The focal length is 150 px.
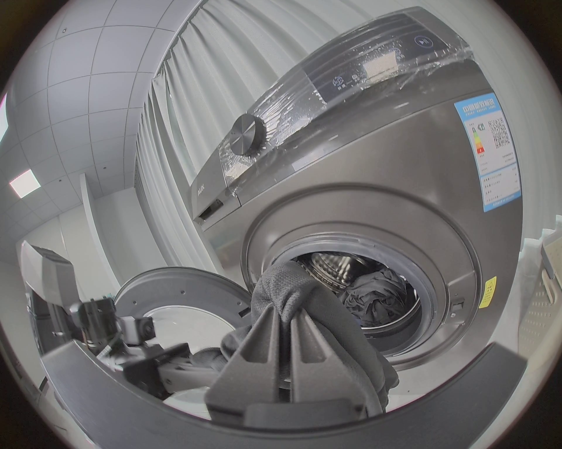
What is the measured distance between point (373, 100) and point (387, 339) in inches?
16.91

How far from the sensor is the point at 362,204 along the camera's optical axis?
165mm

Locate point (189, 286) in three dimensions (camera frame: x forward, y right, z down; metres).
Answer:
(0.290, -0.206, 0.140)

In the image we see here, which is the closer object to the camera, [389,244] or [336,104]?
[336,104]

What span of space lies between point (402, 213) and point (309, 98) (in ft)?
0.536

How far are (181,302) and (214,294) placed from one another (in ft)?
0.264

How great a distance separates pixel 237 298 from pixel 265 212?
0.729 feet

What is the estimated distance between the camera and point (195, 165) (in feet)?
3.794

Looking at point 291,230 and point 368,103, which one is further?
point 291,230

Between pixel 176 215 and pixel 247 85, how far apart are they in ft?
4.631

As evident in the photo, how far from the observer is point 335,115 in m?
0.131

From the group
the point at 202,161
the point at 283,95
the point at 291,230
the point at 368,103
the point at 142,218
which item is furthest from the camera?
the point at 142,218

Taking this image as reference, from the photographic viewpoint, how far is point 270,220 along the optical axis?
25.5 cm

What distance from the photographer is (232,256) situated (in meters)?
0.361

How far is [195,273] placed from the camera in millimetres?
307

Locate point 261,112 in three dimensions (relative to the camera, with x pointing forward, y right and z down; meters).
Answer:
(0.179, -0.028, -0.152)

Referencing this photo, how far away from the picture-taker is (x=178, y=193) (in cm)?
121.6

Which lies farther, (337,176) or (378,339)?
(378,339)

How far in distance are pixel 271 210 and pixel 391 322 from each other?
1.238ft

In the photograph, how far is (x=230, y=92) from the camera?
0.759 meters

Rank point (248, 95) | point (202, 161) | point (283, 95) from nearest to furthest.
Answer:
1. point (283, 95)
2. point (248, 95)
3. point (202, 161)

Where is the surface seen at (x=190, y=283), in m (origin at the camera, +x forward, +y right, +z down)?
(0.292, -0.202, 0.133)

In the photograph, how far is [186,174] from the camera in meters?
1.219
